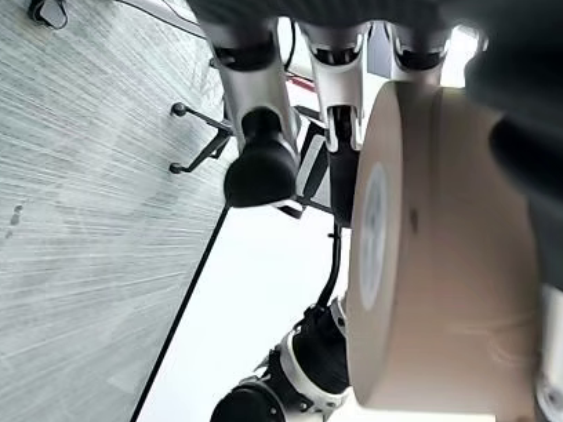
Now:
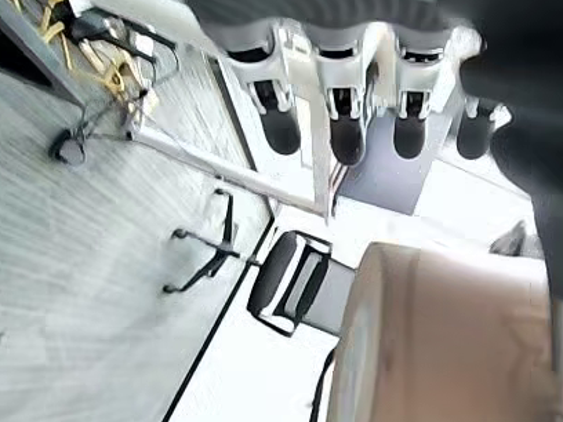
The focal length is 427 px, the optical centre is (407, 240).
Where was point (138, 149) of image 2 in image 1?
[123, 10]
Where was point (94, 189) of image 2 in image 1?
[83, 57]
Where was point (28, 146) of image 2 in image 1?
[5, 6]
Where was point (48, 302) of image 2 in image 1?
[59, 177]
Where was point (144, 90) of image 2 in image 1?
out of view
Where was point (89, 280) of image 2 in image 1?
[94, 156]
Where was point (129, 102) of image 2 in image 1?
out of view
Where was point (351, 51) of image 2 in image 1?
on the gripper
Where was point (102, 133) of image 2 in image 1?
out of view
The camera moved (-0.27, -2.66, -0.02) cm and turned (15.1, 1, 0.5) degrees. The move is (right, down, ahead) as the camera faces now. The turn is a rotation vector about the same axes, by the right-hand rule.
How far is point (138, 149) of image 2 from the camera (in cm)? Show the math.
Same point in image 1: (123, 10)
Lens distortion: small
Corrected for the turn = (123, 10) rotated by (-15.1, -1, -0.5) degrees = (139, 140)
Parallax in y = 140 − 149 = -9 px, too small to triangulate
Estimated depth ≈ 143.3 cm
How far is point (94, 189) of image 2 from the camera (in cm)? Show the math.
Same point in image 1: (83, 57)
Lens distortion: small
Corrected for the turn = (83, 57) rotated by (-15.1, -1, -0.5) degrees = (94, 180)
Parallax in y = 180 − 189 = -9 px, too small to triangulate
Estimated depth ≈ 131.2 cm
